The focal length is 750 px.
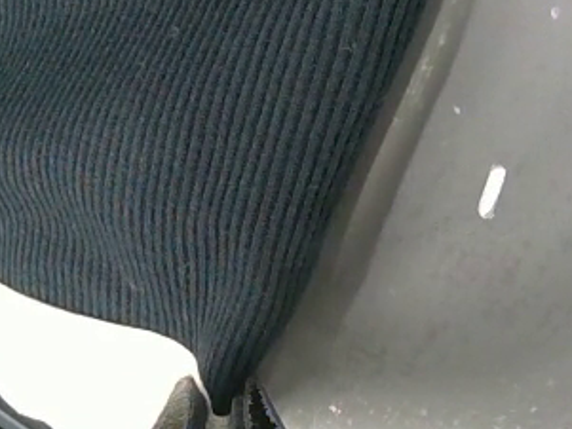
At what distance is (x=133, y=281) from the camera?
0.425ft

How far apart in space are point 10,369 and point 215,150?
0.351 ft

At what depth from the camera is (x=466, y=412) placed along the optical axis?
12.4 cm

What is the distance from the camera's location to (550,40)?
0.10 meters

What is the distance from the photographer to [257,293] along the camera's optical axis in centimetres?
12.0

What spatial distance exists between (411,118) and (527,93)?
1.6cm

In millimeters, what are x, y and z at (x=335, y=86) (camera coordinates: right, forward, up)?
(7, 103, 17)

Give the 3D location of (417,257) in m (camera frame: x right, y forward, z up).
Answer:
(0.020, 0.116, -0.007)

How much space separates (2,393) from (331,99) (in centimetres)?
13.6

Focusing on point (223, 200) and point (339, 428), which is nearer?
point (223, 200)

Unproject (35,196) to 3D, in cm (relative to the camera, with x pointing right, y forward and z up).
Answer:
(-4.5, 13.1, 0.3)

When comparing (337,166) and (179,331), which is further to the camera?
(179,331)

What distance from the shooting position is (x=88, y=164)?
0.12 m

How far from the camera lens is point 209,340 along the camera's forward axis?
0.13 m

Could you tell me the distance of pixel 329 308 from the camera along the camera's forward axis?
12.9 cm

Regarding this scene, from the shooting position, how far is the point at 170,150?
0.378 feet

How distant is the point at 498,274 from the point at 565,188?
0.054 ft

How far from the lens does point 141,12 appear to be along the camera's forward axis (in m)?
0.12

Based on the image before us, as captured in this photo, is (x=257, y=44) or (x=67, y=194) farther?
(x=67, y=194)

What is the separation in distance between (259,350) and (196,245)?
2.2cm

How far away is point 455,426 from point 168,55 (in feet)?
0.25
